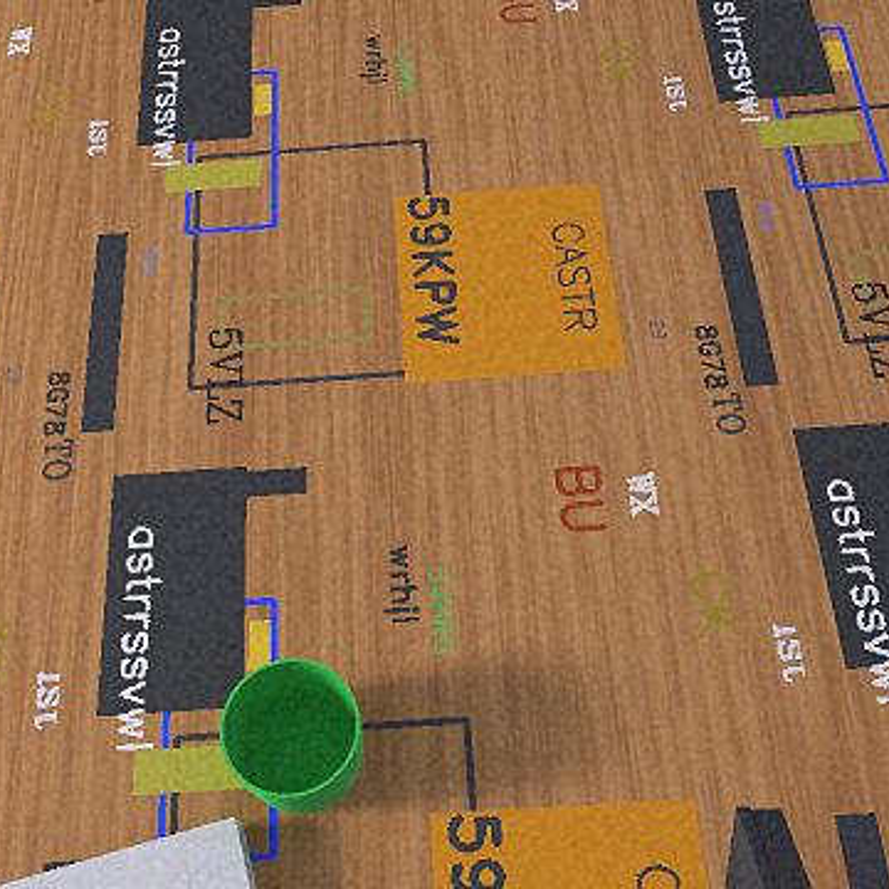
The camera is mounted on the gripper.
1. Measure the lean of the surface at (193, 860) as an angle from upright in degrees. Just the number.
90
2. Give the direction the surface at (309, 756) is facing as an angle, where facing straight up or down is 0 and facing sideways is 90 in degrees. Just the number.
0
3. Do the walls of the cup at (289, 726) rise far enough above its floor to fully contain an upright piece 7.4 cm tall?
nope
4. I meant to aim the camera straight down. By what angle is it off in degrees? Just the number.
28
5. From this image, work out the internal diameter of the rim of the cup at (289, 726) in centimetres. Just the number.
4.6
